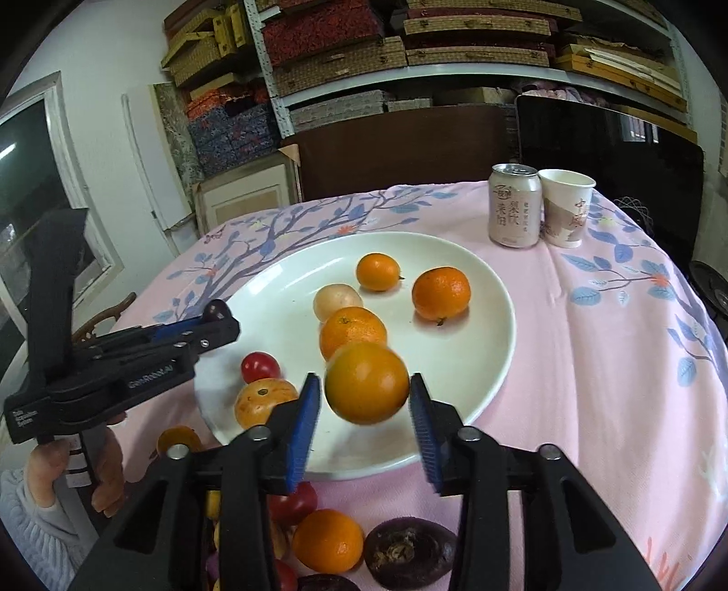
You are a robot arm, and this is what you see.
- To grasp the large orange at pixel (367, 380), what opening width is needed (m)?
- Roughly 0.035 m.
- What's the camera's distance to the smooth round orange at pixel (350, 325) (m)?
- Roughly 0.182 m.
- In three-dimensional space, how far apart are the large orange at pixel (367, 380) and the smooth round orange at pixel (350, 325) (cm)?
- Roughly 7.8 cm.
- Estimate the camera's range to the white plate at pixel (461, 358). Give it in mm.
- Roughly 189 mm.
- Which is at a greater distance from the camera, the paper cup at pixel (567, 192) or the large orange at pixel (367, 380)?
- The paper cup.
